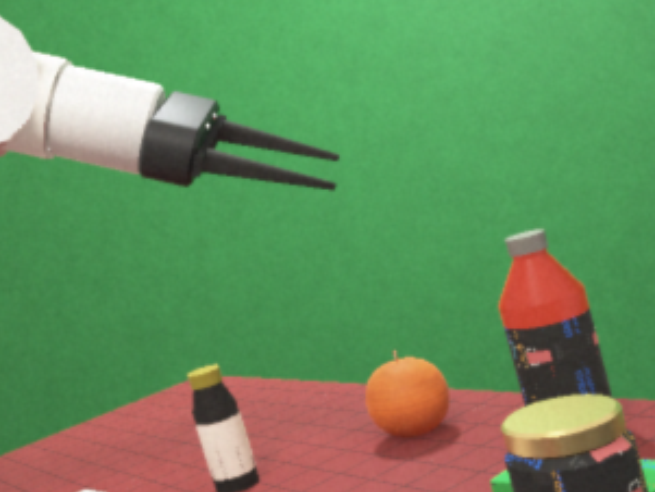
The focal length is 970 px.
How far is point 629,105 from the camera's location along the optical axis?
2.732m

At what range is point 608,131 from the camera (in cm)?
276.1

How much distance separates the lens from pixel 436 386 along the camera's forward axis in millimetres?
878

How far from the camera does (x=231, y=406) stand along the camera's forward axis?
34.19 inches

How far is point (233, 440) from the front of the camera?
0.865 meters

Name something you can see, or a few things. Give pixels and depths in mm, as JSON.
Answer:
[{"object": "bottle", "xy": [549, 325], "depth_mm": 761}]

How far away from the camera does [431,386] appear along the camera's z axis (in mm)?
875

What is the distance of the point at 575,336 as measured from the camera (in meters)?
0.764
